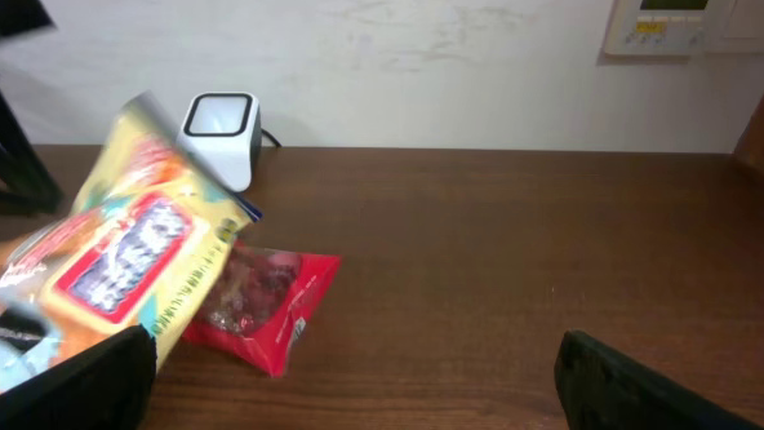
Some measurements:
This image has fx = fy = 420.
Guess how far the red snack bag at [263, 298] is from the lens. ~296 millimetres
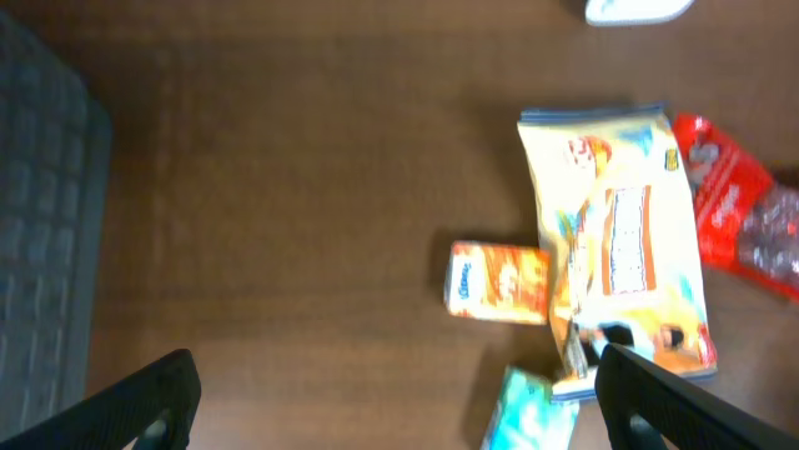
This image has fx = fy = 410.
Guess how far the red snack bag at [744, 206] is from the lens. ~297 millimetres
